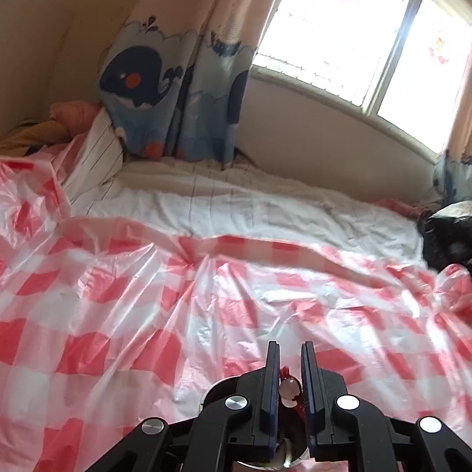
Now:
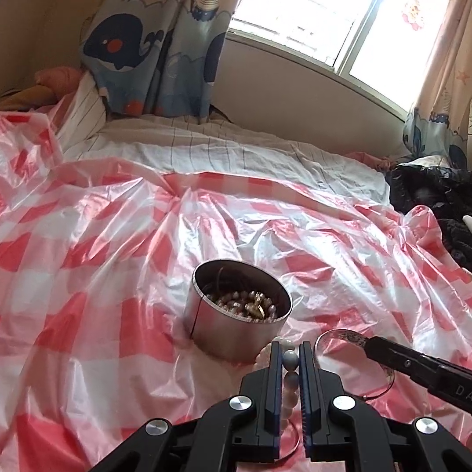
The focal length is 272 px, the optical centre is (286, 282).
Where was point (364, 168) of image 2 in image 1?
[395, 217]
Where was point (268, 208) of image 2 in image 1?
[294, 281]
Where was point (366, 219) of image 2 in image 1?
[398, 285]
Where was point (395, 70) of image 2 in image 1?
[424, 109]
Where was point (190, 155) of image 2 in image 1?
[211, 208]
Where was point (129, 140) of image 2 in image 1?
[147, 188]
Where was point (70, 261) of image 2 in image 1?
[67, 364]
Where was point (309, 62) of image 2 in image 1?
[336, 102]
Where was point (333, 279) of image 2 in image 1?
[361, 382]
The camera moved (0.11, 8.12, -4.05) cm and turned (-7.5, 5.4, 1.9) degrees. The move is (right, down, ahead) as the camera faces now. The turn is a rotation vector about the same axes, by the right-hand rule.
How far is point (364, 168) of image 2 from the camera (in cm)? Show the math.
Match in image 1: (395, 217)
Lens distortion: too large to triangulate
Depth ≈ 110.9 cm
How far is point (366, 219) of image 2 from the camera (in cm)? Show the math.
Match in image 1: (398, 285)
Lens distortion: too large to triangulate
Depth ≈ 70.3 cm
